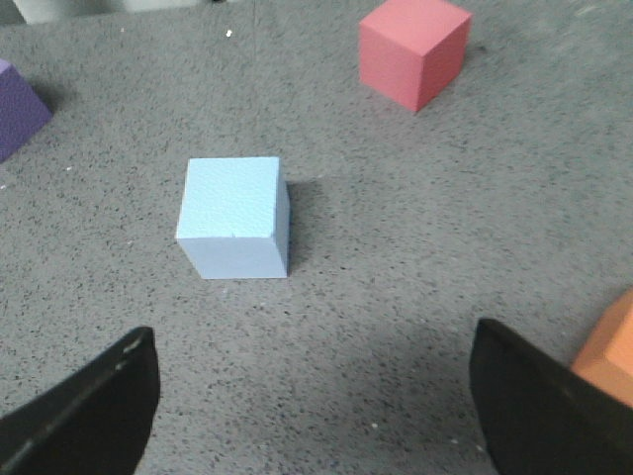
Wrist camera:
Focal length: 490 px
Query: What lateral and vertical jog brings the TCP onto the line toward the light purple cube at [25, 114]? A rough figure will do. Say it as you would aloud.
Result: Left by twenty-four centimetres, then up by one centimetre
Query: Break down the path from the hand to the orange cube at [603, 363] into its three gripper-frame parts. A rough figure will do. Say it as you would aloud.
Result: Right by fourteen centimetres, then down by eight centimetres, then forward by ten centimetres
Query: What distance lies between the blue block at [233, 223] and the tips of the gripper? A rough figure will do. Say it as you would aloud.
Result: Nineteen centimetres
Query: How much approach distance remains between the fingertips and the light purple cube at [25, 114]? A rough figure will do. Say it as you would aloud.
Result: Thirty-one centimetres
